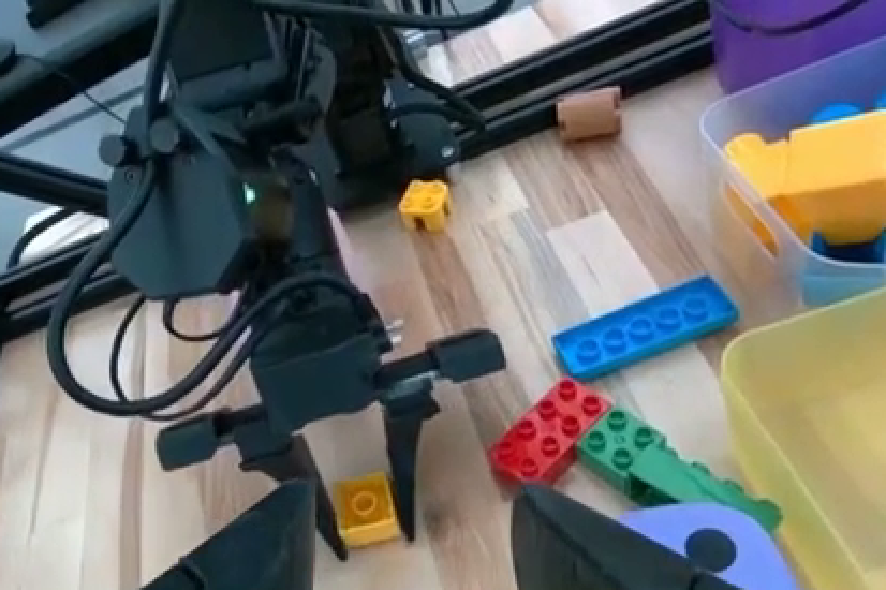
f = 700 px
If the red block at (533, 453) got shoved toward the small yellow block at (365, 513), would it move to the right from the camera's view? Answer in JSON. -> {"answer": "no"}
If this photo were mirrored left-to-right, would the red block at (533, 453) then appear to the left of the small yellow block at (365, 513)? Answer in JSON. -> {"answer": "yes"}
